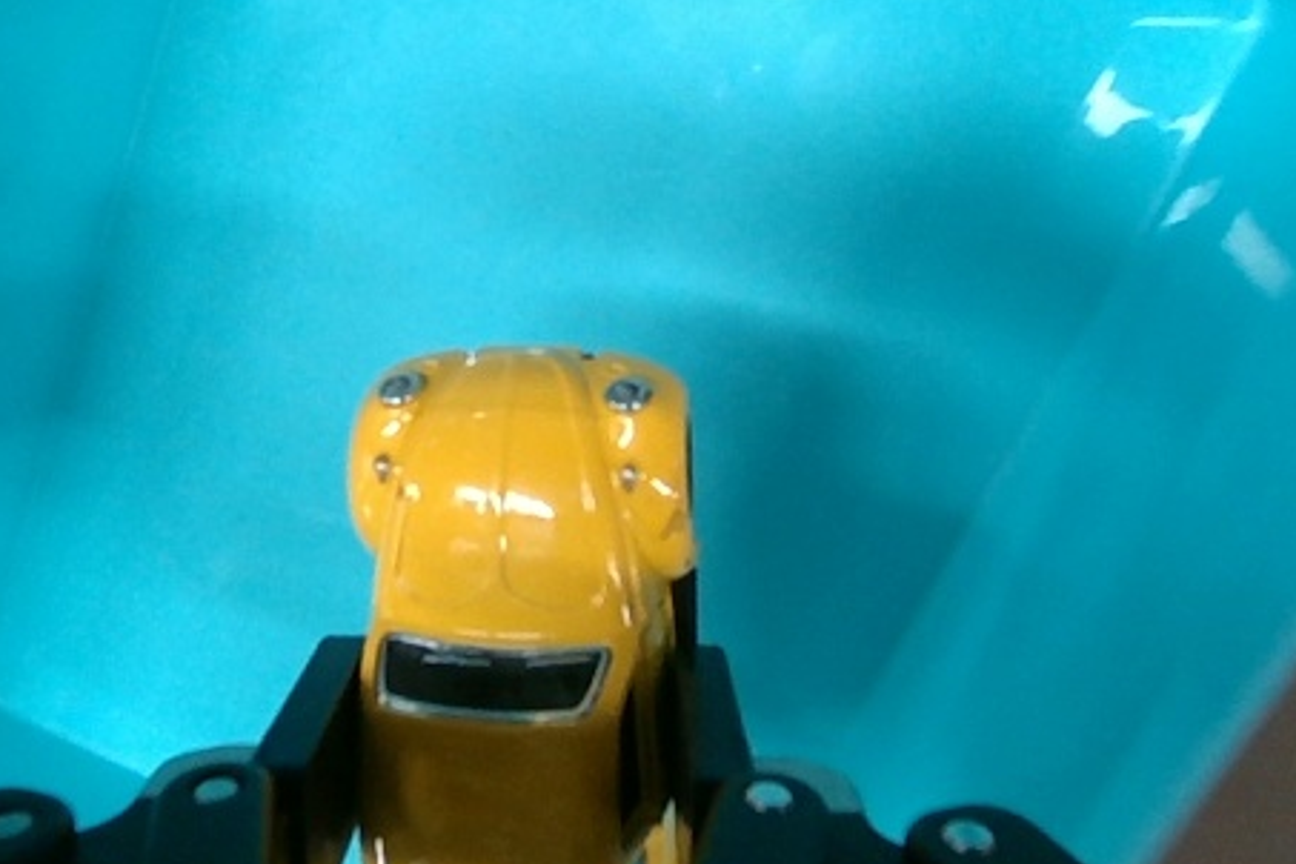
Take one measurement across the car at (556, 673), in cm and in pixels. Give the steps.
Real size ≈ 4.4 cm
Edge pixels: (359, 673), (690, 673)
Size in pixels = 690 - 359 = 331 px
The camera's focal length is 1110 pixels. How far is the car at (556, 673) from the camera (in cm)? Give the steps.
Distance from the camera = focal length · real size / size in pixels = 1110 · 4.4 / 331 = 14.8 cm
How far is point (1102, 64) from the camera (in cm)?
23.4
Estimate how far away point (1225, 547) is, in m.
0.193
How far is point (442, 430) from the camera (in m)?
0.149
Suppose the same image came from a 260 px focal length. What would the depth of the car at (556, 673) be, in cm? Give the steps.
Distance from the camera = focal length · real size / size in pixels = 260 · 4.4 / 331 = 3.5 cm
